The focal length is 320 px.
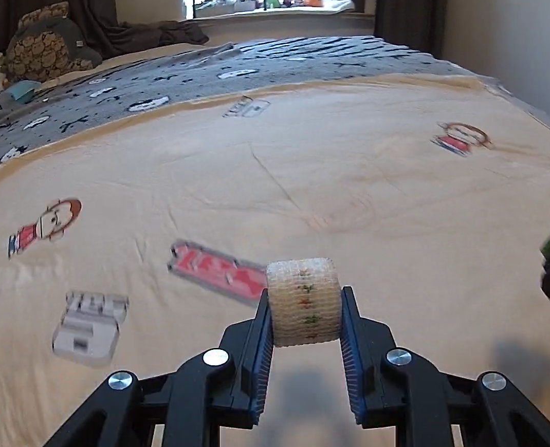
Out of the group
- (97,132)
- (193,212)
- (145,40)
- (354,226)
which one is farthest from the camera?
(145,40)

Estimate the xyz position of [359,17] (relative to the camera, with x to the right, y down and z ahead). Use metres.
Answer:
(0.441, -1.155, 1.456)

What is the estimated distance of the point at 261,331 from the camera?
0.10m

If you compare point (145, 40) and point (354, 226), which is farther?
point (145, 40)

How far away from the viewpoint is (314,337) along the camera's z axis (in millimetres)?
108

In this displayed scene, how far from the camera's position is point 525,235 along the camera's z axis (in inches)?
9.43

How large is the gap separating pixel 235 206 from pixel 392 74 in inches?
20.88

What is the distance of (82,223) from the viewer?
0.32 meters

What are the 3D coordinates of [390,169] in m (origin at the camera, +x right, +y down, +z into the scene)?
(0.131, -0.062, 0.343)

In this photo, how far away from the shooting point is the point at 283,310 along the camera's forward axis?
107 millimetres

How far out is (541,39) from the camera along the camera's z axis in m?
0.86

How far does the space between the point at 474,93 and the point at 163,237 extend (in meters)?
0.67

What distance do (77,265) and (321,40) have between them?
4.088ft

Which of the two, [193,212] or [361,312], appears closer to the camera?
[361,312]

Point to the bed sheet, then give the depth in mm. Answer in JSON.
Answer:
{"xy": [360, 175], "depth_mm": 337}

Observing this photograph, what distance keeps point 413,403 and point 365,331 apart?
3.2 centimetres

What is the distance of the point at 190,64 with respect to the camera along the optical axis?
854 mm

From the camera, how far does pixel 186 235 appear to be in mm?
283
